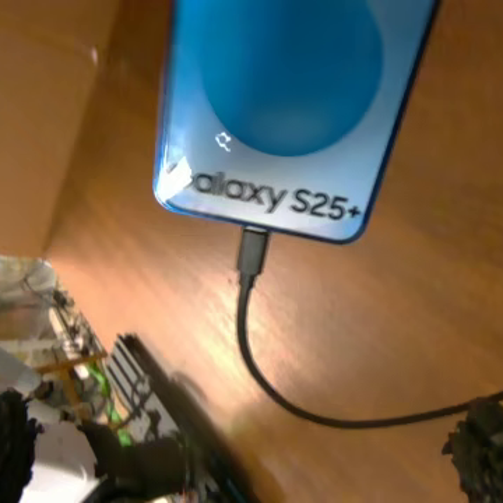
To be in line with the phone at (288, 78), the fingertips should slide 12 millimeters right.
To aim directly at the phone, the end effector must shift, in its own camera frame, up.
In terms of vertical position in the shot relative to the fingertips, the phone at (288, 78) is further up.
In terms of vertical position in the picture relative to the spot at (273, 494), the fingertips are further up.
